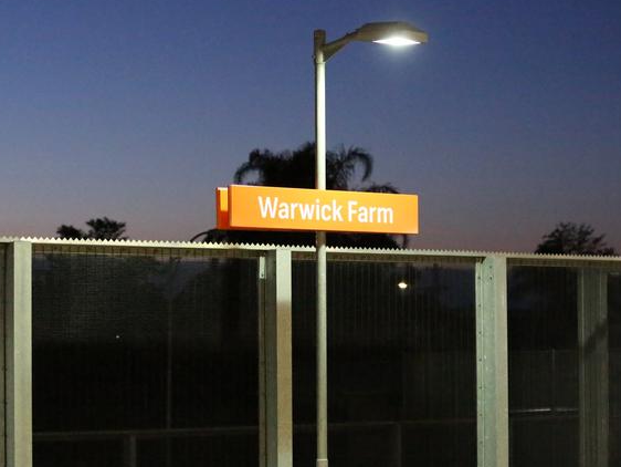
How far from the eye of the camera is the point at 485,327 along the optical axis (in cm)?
1172

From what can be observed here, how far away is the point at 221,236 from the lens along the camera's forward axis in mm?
28568

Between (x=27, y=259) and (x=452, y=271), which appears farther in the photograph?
(x=452, y=271)

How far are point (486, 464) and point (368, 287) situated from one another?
2.58 meters

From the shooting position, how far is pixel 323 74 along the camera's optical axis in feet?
31.6

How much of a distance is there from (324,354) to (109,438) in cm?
218

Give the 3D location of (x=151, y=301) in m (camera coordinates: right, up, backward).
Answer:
(-1.54, -0.66, -9.93)

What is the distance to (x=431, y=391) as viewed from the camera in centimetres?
1130

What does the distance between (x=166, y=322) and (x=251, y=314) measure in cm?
91

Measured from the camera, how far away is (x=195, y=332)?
10.1m

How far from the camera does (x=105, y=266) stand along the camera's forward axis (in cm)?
974

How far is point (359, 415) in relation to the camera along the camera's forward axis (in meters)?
10.9

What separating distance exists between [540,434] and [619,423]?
4.26 feet

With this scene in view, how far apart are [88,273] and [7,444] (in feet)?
5.64

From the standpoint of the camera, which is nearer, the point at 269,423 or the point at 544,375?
the point at 269,423

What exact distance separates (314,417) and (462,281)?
8.00 ft

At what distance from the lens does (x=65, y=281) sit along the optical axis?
9580mm

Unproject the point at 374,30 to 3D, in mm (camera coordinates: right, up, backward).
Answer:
(588, 1878, -9492)

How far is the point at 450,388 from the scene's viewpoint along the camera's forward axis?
11.5 metres

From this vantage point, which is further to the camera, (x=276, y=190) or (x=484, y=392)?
(x=484, y=392)

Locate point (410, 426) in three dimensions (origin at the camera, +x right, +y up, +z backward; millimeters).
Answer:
(1091, -2105, -11139)
